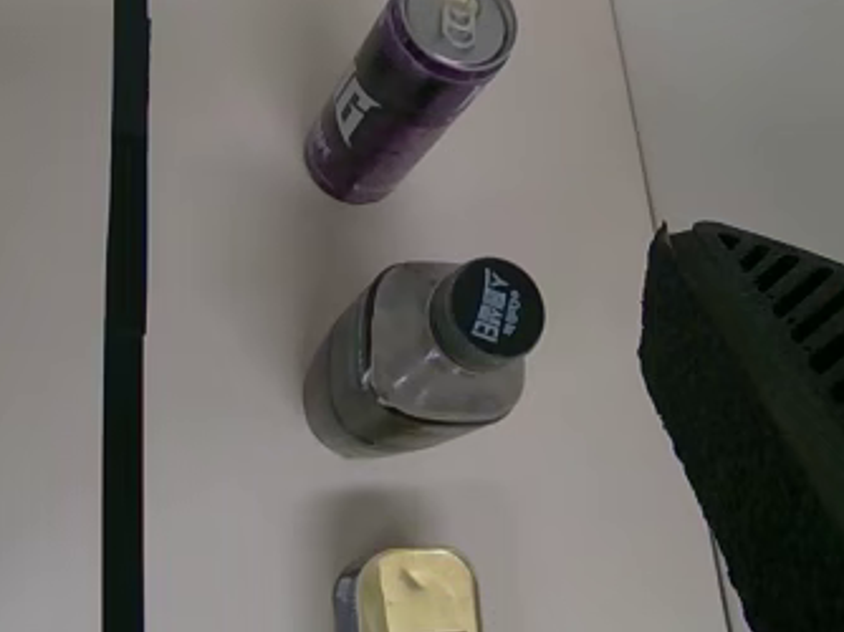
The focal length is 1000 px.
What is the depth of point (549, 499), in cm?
51.6
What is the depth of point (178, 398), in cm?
47.6
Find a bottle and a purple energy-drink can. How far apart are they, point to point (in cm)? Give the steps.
Bottle: pixel (420, 362), depth: about 37.8 cm
Purple energy-drink can: pixel (438, 41), depth: about 41.8 cm
Difference across the image: about 12.8 cm
Depth difference = 41.8 - 37.8 = 4.0 cm
Distance = sqrt(difference across the image^2 + depth difference^2) = sqrt(12.8^2 + 4.0^2) = 13.4 cm
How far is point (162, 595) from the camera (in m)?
0.440
